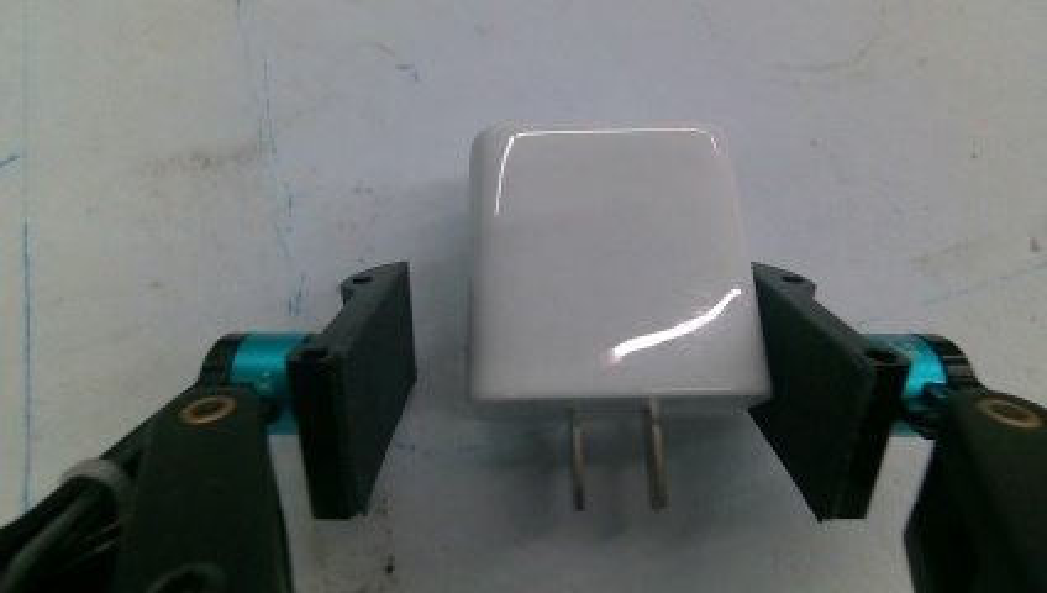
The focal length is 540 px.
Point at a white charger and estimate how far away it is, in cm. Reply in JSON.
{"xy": [616, 312], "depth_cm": 7.8}
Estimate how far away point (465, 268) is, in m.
0.113
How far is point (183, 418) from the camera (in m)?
0.061
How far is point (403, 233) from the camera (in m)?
0.116
